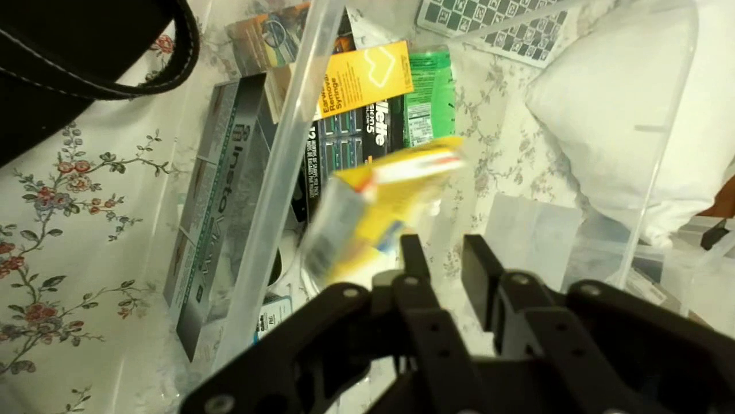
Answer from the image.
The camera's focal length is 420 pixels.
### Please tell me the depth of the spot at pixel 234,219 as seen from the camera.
Around 0.210 m.

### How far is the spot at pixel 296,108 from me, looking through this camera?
Around 0.157 m.

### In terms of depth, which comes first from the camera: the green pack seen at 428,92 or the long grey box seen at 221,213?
The long grey box.

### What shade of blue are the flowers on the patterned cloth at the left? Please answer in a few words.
They are reddish, not blue.

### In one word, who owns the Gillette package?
Unknown

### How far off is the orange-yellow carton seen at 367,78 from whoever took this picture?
Around 0.403 m.

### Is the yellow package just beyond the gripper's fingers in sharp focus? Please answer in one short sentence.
No, it appears blurred.

